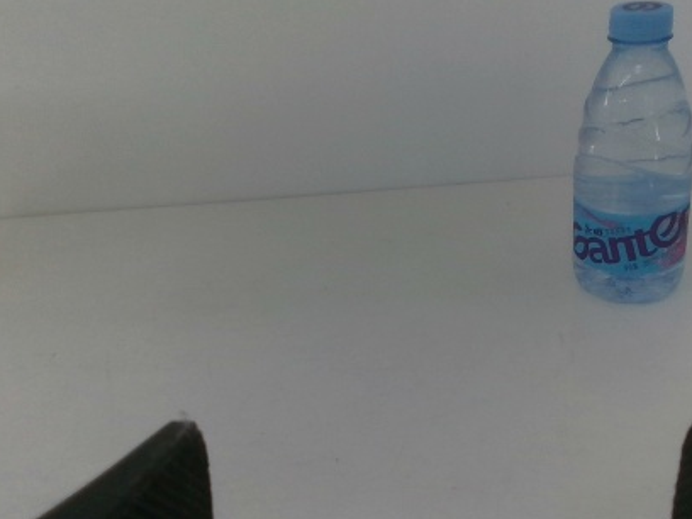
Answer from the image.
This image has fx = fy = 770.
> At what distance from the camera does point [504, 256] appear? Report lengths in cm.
51.6cm.
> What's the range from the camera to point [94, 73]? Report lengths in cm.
61.8cm.
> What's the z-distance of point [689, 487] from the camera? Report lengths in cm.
10.9cm.
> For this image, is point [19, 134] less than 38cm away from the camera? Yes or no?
No.
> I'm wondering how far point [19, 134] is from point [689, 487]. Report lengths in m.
0.645m.
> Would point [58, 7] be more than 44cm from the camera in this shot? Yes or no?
Yes.
